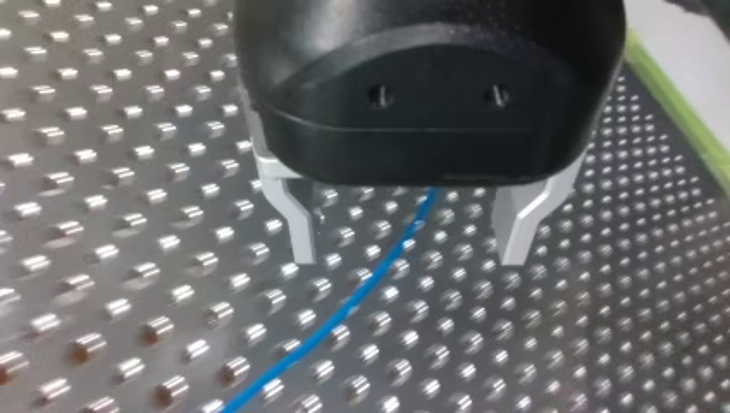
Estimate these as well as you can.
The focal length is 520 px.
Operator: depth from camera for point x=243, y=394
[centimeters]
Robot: 17.2
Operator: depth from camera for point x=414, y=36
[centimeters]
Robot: 7.0
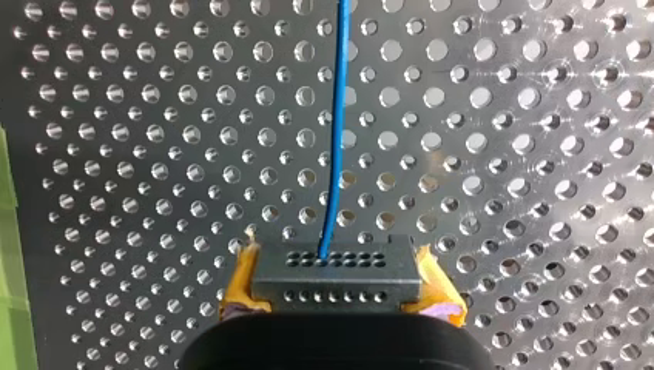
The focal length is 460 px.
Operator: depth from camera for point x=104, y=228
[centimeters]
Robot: 26.5
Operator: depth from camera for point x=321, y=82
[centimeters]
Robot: 21.8
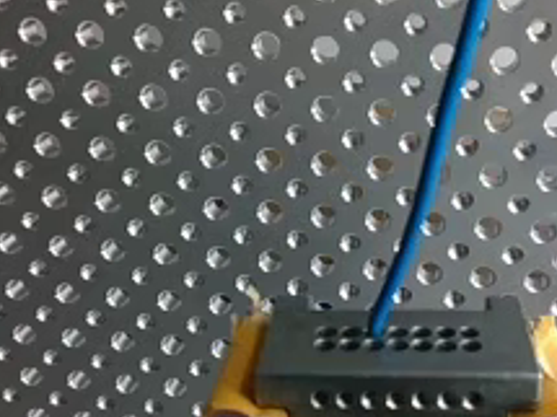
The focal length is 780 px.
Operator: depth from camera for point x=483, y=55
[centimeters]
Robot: 25.4
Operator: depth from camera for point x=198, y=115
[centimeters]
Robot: 28.1
